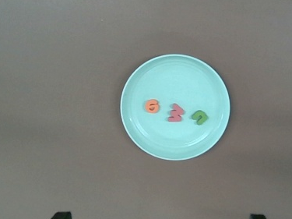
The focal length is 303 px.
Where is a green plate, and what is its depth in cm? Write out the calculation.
Pixel: (166, 139)
Edge pixels: (120, 106), (230, 106)
Span in pixels = 230 - 120 = 110 px
Real span ≈ 19.9 cm
Distance from the camera = focal length · real span / span in pixels = 303 · 19.9 / 110 = 54.8 cm
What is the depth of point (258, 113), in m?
0.57
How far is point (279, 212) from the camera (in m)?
0.62
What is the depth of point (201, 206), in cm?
62.5
